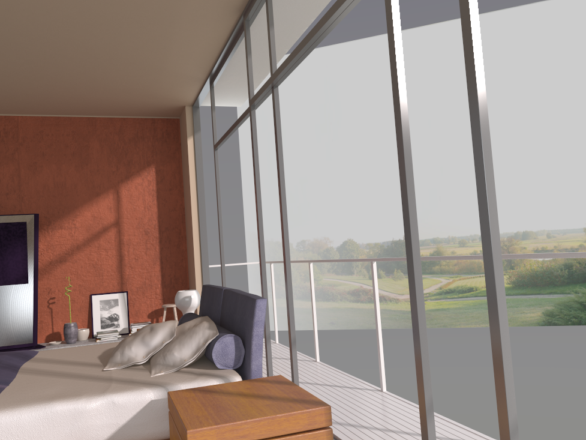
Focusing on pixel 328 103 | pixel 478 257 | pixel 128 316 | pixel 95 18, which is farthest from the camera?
pixel 328 103

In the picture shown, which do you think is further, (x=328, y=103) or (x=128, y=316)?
(x=328, y=103)

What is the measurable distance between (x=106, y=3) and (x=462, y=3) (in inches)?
123

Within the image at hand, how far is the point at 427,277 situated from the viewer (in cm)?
2220

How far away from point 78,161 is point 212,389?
17.4ft

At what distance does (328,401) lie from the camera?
12.7ft

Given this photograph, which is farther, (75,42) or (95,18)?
(75,42)

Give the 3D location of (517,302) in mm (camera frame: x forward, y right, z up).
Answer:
(20994, 8820, -3231)

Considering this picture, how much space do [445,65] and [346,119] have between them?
4689 millimetres

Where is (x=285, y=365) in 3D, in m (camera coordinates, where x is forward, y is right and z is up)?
(5.23, -0.07, -1.43)

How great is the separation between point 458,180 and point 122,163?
57.0 feet

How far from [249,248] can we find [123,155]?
18064mm

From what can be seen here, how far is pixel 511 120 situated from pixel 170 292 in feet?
59.7

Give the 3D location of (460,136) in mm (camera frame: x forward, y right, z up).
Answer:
(21940, 6887, 3432)

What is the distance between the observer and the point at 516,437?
1722 mm

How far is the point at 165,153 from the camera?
7294mm

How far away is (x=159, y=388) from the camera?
2585 mm

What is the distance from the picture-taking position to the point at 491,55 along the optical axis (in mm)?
21635

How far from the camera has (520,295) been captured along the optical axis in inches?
825

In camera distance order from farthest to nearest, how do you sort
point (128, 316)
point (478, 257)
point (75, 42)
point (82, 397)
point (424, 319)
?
point (128, 316)
point (75, 42)
point (478, 257)
point (82, 397)
point (424, 319)

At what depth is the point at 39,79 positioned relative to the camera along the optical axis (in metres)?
5.54

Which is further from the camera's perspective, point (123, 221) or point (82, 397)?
point (123, 221)

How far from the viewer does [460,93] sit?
866 inches
